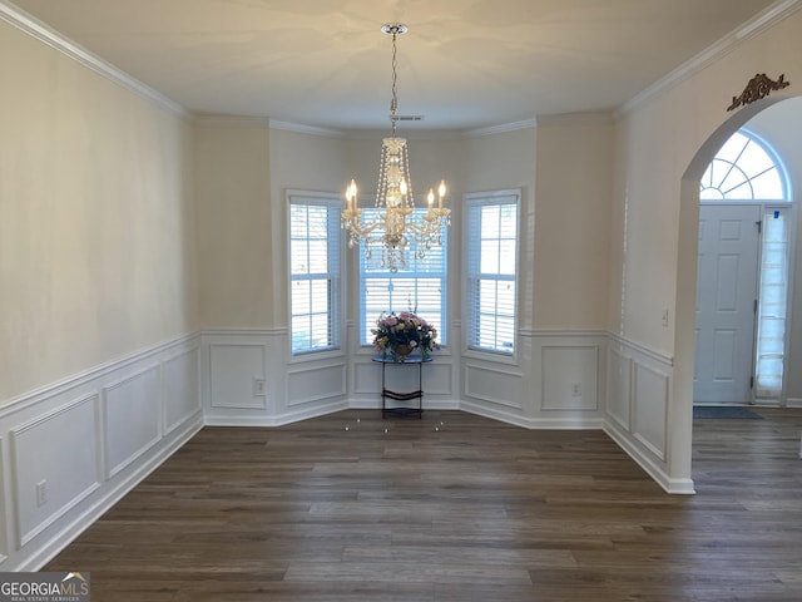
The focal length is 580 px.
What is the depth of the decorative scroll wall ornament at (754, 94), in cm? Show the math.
Opposite edges: (727, 111), (788, 81)
Physical size ~ 34.8 cm
Size in the image = sqrt((788 - 727)**2 + (111 - 81)**2) = 68 px
Depth = focal length * physical size / size in the image = 580 * 34.8 / 68 = 296.8 cm
